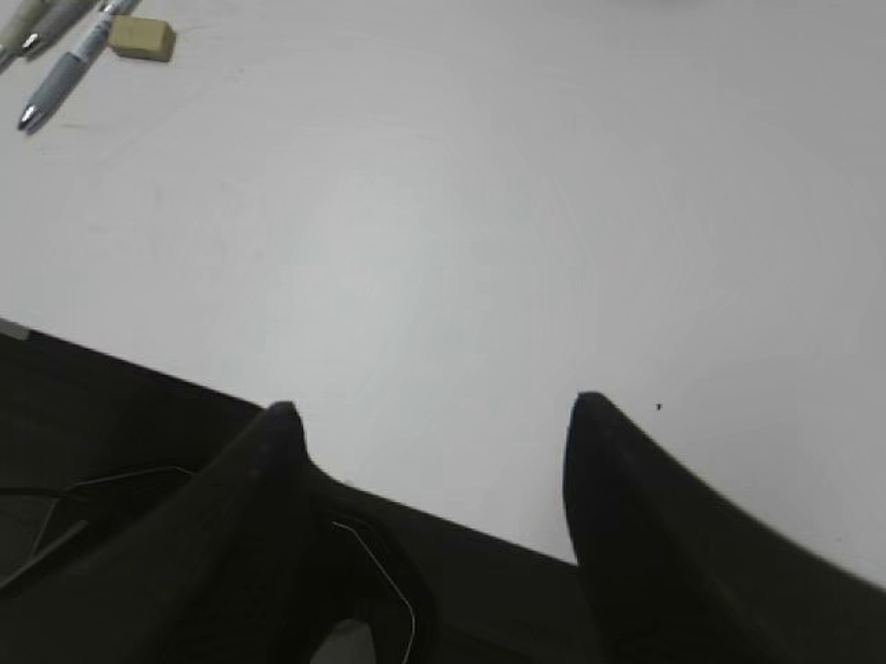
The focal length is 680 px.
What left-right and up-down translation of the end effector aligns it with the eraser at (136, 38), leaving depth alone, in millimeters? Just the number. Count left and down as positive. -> 173, -51
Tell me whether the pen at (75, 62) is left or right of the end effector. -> left
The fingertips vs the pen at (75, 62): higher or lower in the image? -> lower
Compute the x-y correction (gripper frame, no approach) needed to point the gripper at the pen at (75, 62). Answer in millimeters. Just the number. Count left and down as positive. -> 210, -37
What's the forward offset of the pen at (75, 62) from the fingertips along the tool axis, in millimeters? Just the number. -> 338
